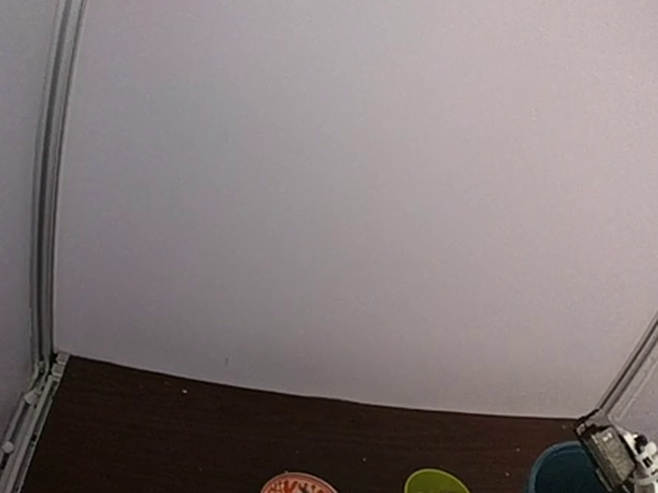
Quick one: the spot at [211, 12] or the spot at [336, 408], which is farther out from the camera?
the spot at [336, 408]
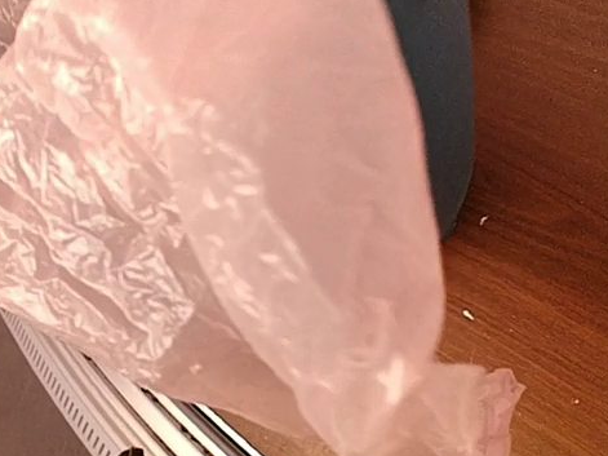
Quick one: the spot at [198, 434] or the spot at [545, 326], which is farther out from the camera?
the spot at [198, 434]
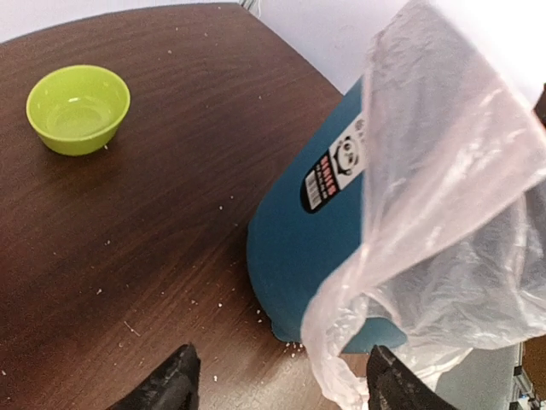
Quick one: the spot at [84, 24] or the spot at [493, 266], which is farther out from the camera?
the spot at [84, 24]
